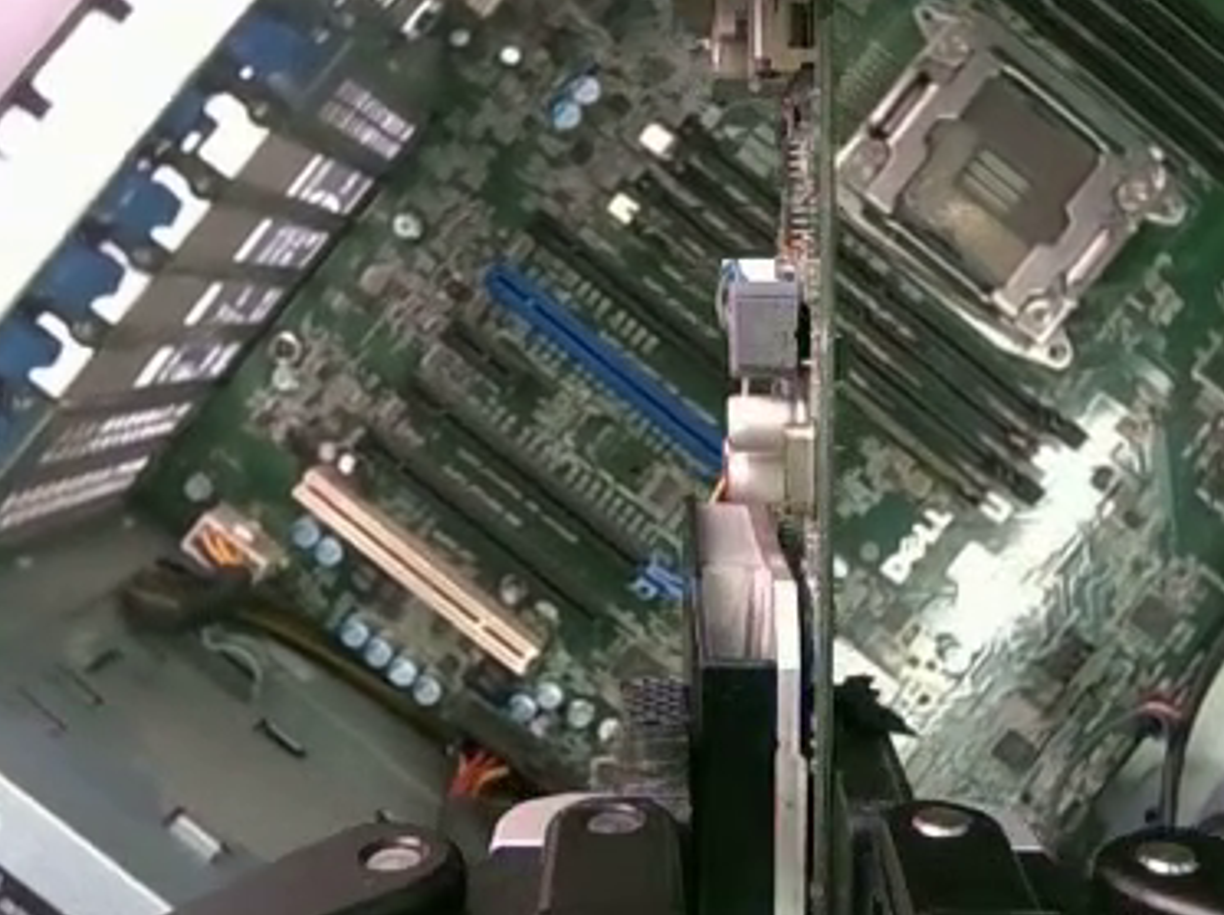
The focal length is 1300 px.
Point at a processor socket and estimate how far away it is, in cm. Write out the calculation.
Pixel: (1005, 198)
Opposite edges: (887, 99), (1101, 267)
Apparent size = sqrt((1101 - 887)^2 + (267 - 99)^2) = 272 px
Real size: about 8.2 cm
Distance = focal length * real size / apparent size = 1300 * 8.2 / 272 = 39.2 cm
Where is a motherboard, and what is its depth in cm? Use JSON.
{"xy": [1137, 329], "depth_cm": 39.3}
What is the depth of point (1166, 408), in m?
0.393
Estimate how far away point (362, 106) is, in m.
0.321
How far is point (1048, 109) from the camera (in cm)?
38.9
